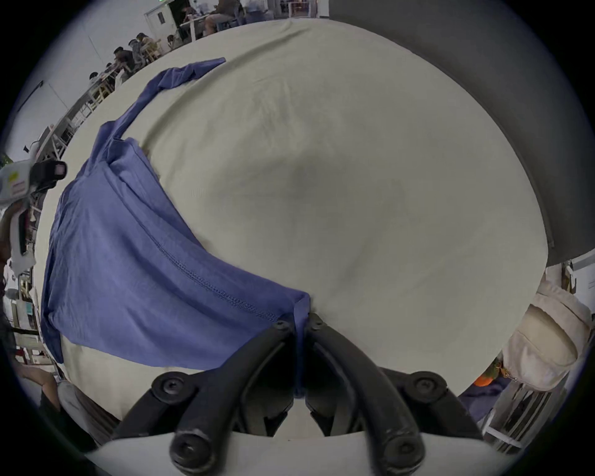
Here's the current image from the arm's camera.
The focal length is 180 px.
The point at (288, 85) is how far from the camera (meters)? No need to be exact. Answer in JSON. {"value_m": 0.11}
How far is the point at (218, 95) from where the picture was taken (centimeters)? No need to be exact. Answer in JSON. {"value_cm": 12}
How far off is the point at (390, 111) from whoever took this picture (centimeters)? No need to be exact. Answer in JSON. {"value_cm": 11}
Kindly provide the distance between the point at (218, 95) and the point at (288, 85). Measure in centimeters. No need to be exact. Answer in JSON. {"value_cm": 7}
